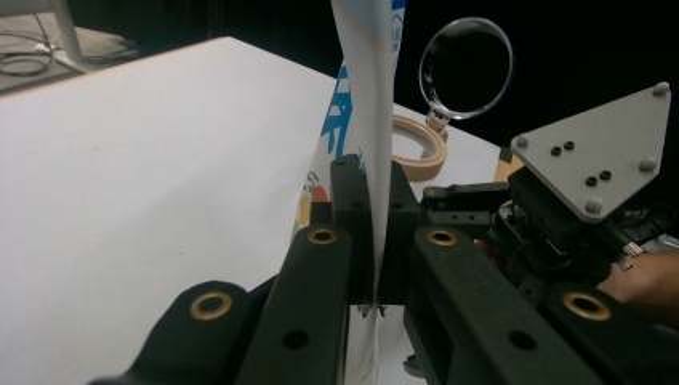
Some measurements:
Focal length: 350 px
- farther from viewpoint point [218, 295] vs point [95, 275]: point [95, 275]
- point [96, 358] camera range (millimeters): 204
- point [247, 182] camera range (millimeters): 347
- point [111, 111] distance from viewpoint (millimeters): 389
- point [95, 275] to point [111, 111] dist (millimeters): 227
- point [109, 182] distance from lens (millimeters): 309
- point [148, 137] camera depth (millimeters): 367
